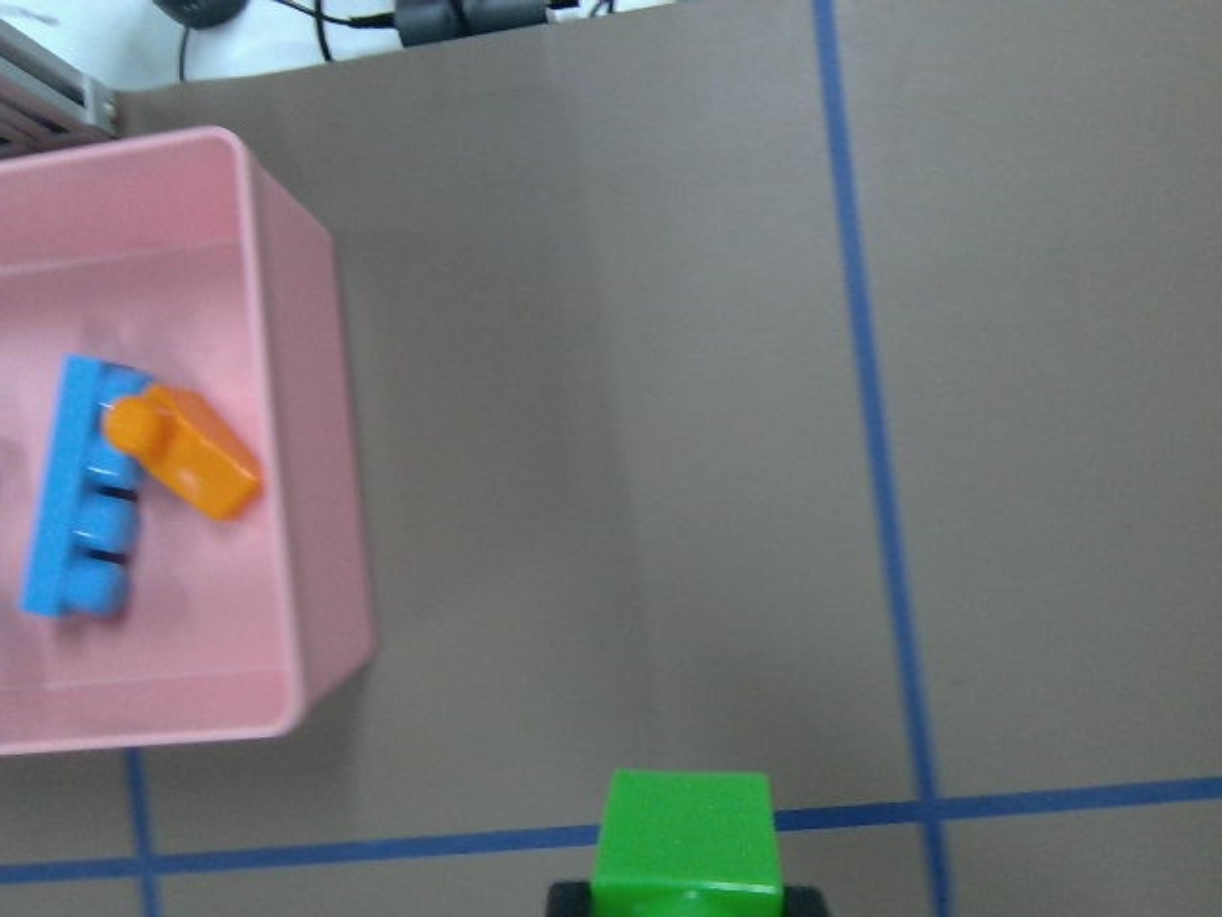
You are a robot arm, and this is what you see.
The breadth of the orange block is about four centimetres.
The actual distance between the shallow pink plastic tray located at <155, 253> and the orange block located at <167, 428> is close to eleven centimetres.
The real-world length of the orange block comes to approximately seven centimetres.
